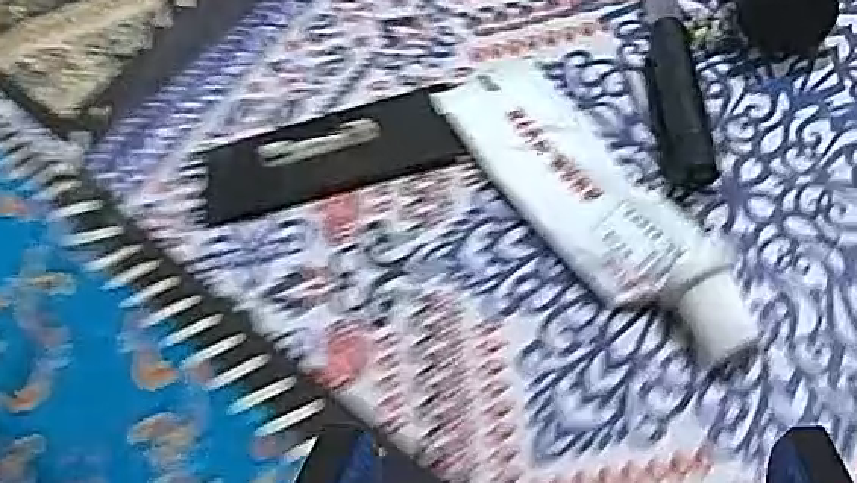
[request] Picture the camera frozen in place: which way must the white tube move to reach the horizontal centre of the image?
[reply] Left.
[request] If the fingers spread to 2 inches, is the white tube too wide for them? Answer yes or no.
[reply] No.
